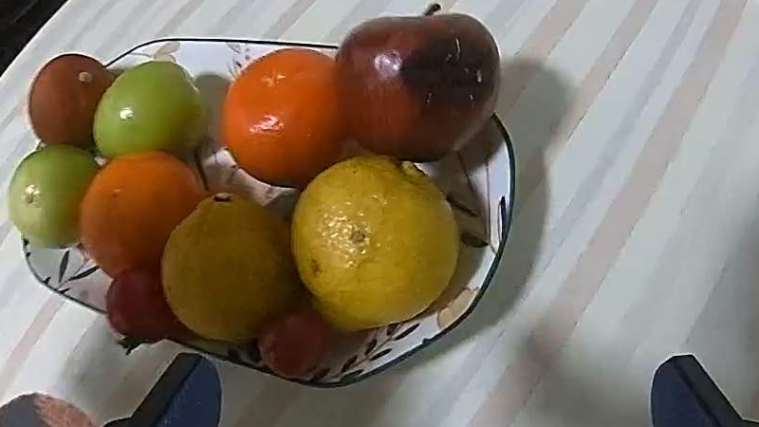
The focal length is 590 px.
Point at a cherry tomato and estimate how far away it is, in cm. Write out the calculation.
Location: (297, 336)
Opposite edges: (275, 320), (315, 365)
Size in pixels = √((315 - 275)² + (365 - 320)²) = 60 px
True size ≈ 2.2 cm
Depth = focal length × true size / size in pixels = 590 × 2.2 / 60 = 21.6 cm
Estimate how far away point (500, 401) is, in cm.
22.8
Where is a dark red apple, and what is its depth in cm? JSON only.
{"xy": [418, 83], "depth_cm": 20.3}
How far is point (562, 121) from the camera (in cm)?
28.0
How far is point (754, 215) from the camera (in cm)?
24.3
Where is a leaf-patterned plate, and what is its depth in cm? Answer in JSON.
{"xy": [476, 177], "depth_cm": 25.3}
